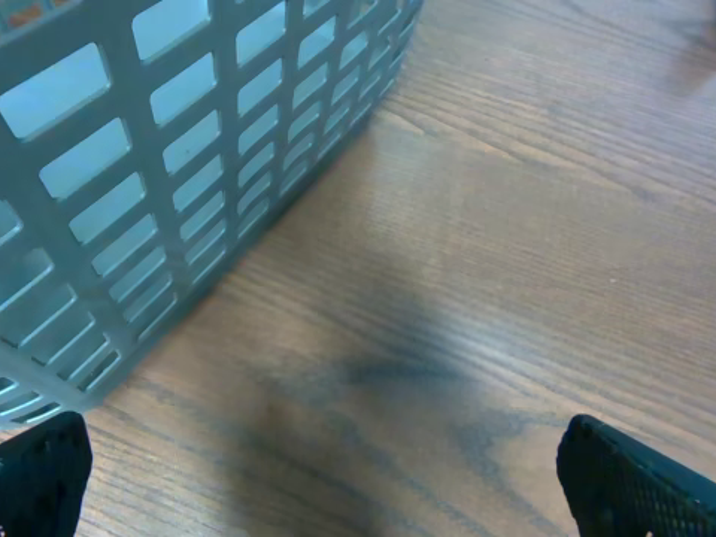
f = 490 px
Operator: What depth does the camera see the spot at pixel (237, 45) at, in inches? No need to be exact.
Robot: 6 in
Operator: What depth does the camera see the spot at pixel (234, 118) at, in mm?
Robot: 172 mm
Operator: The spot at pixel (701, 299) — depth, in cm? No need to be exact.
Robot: 33 cm
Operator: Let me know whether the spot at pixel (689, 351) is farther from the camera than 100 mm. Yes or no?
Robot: Yes
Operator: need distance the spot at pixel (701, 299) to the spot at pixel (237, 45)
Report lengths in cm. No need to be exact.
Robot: 32 cm
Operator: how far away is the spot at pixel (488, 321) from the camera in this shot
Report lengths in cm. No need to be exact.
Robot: 30 cm
